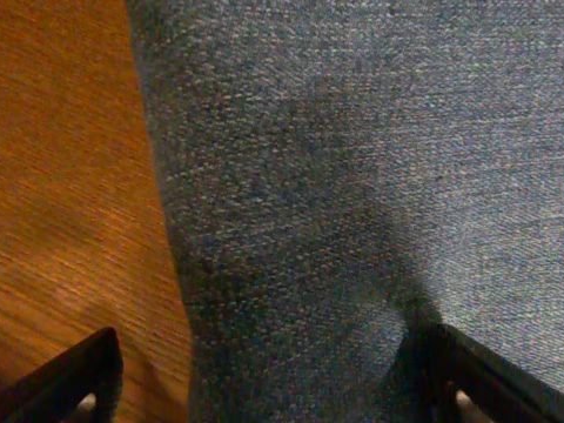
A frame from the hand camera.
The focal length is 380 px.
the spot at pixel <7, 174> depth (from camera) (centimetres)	13
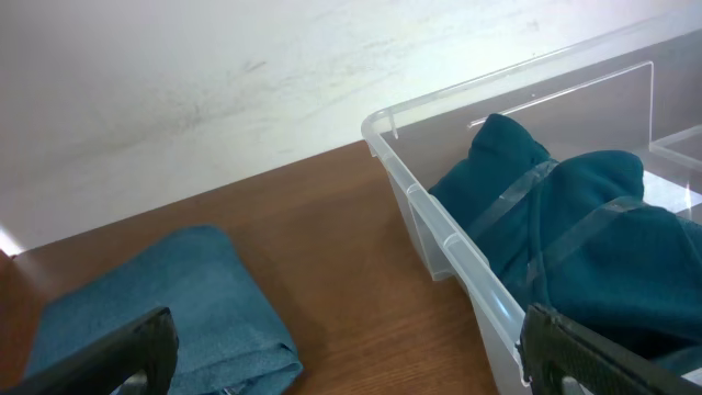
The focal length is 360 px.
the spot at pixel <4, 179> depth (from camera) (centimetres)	56
